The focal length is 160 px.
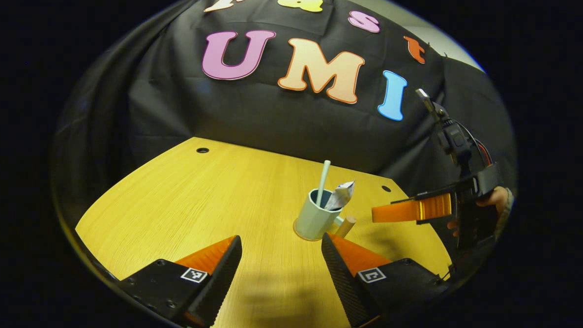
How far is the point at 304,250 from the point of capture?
0.273 meters

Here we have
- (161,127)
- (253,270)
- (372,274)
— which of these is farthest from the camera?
(161,127)

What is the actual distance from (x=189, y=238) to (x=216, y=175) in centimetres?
25.3

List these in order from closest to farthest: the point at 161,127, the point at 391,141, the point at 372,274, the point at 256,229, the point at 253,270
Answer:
1. the point at 372,274
2. the point at 253,270
3. the point at 256,229
4. the point at 161,127
5. the point at 391,141

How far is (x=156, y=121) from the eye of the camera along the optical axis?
49.4 cm

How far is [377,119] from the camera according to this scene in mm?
651

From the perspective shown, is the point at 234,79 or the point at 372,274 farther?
the point at 234,79

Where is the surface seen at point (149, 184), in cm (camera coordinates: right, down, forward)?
(-38.6, 5.7, 29.6)

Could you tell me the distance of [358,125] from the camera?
0.666 m

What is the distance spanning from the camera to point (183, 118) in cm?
57.6

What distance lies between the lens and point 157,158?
0.415 meters

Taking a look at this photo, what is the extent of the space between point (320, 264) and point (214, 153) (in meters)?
0.557

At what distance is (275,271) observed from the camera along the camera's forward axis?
0.214 m

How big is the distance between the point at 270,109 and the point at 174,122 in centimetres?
44.9

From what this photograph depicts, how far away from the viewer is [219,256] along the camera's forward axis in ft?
0.295

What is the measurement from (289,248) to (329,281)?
0.367ft

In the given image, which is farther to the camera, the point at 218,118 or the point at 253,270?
the point at 218,118

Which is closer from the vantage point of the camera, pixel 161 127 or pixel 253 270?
pixel 253 270

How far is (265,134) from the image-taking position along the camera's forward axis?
0.670 meters

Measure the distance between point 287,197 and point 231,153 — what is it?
330 mm

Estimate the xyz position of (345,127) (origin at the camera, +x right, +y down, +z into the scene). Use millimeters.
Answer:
(247, -192, 669)

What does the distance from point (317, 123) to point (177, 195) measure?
60.0cm

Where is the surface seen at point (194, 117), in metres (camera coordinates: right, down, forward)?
(-0.435, -0.250, 0.592)
